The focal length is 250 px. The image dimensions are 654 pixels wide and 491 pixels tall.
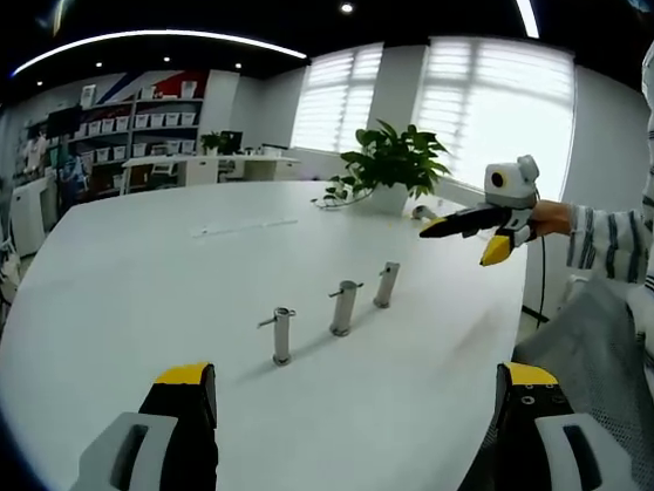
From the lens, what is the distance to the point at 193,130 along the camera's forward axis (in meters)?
4.063

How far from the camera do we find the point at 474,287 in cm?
43.6

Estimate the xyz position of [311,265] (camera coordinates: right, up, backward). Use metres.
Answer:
(-0.028, -0.034, -0.431)

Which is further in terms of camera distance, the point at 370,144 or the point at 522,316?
the point at 522,316

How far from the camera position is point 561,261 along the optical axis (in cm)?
147.1

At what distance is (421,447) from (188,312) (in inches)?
11.42

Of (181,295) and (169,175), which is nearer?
(181,295)

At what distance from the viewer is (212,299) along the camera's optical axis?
0.300 meters

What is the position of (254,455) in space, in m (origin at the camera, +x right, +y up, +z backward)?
(-0.059, -0.153, -0.129)

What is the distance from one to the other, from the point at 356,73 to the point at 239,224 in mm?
3432

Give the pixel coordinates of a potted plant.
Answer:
[394,161]

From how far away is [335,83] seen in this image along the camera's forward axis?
3240 millimetres

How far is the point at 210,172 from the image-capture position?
2.624 metres

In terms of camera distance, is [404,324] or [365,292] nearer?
[404,324]

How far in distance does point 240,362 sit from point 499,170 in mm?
396

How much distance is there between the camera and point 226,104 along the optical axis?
432.6 cm

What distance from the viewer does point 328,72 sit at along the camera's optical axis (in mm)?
3305

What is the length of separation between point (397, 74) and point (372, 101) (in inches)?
19.81
